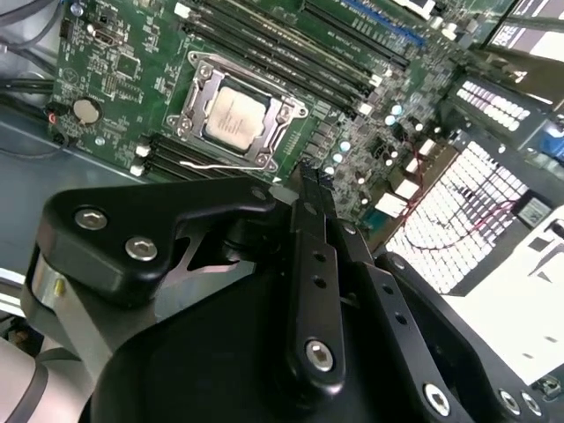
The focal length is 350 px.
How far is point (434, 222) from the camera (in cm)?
25.8
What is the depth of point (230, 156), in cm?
30.8
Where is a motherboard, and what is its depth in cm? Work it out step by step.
Location: (177, 90)
Endpoints: (68, 111), (436, 111)
Size in pixels = 436 - 68 = 368 px
True size: about 30.5 cm
Distance = focal length * true size / size in pixels = 350 * 30.5 / 368 = 29.0 cm
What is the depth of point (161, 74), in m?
0.27
